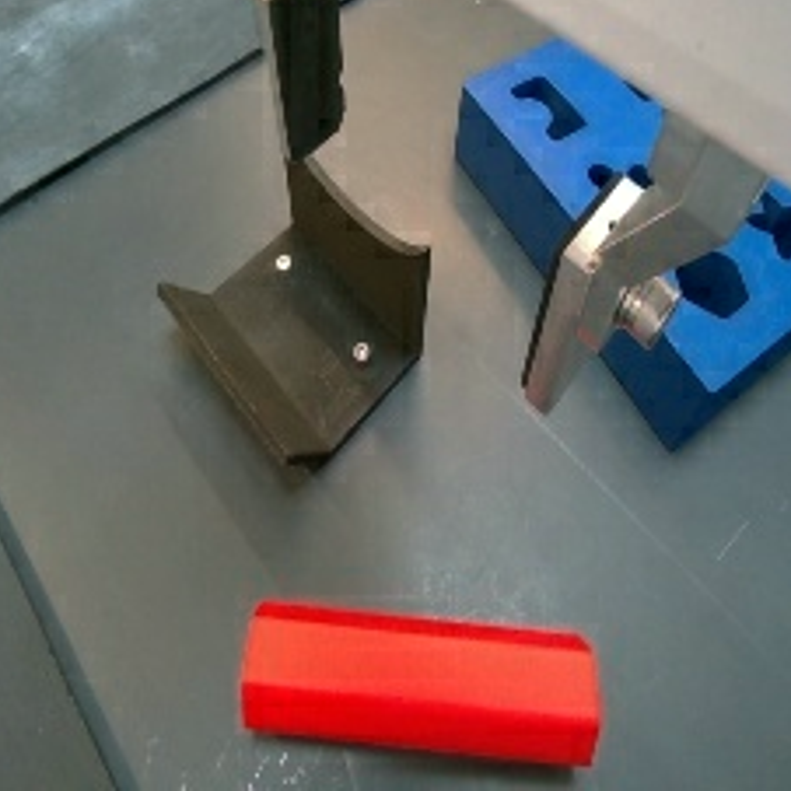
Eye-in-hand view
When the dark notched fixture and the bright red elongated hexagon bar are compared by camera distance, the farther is the dark notched fixture.
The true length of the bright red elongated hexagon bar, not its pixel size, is 15.2 centimeters.
